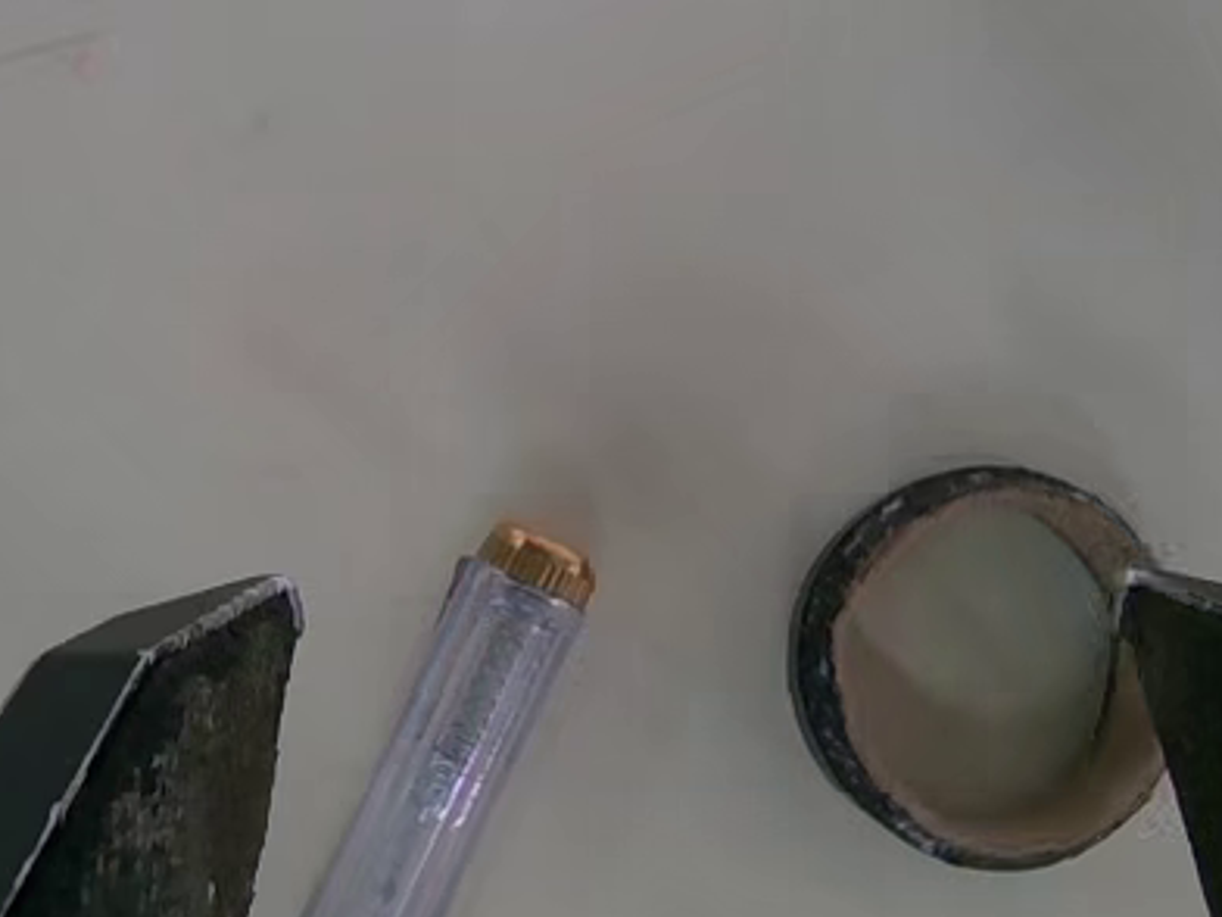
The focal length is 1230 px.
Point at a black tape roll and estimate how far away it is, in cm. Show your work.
Location: (827, 715)
Endpoints: (957, 470), (985, 868)
Size in pixels = sqrt((985 - 957)^2 + (868 - 470)^2) = 399 px
Actual size: about 4.1 cm
Depth = focal length * actual size / size in pixels = 1230 * 4.1 / 399 = 12.6 cm
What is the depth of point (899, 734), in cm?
12.7
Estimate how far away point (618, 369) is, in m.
0.127
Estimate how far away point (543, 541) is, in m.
0.125
